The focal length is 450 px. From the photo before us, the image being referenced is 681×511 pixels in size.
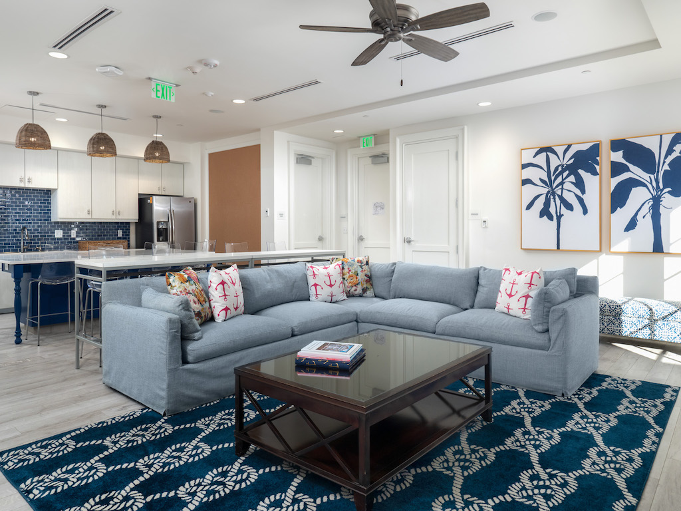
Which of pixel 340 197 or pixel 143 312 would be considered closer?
pixel 143 312

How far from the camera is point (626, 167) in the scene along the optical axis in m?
4.67

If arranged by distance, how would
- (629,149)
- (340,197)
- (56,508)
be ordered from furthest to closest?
(340,197)
(629,149)
(56,508)

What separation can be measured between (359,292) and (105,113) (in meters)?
4.28

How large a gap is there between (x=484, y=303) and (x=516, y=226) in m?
1.98

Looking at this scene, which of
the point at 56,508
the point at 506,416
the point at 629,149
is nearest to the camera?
the point at 56,508

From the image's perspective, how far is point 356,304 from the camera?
4238 mm

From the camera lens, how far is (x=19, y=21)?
3.37 meters

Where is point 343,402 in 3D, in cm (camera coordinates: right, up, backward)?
(1, -59, -180)

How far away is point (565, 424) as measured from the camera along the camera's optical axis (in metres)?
2.58

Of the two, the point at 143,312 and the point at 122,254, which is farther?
the point at 122,254

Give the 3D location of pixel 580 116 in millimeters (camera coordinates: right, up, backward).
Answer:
(2655, 1539, -4980)

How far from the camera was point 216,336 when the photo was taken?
9.66 feet

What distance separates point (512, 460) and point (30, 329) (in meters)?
5.03

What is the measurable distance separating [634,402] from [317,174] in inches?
220

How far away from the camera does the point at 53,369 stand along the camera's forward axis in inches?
142

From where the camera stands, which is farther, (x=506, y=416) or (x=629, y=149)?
(x=629, y=149)

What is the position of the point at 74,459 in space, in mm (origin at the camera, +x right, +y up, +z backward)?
(-1285, -983, -2176)

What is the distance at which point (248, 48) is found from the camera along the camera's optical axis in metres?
3.92

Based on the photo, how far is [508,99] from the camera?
16.8 feet

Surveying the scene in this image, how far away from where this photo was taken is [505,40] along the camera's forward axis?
373 centimetres

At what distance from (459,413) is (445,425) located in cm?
20

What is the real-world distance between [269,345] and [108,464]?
1313mm
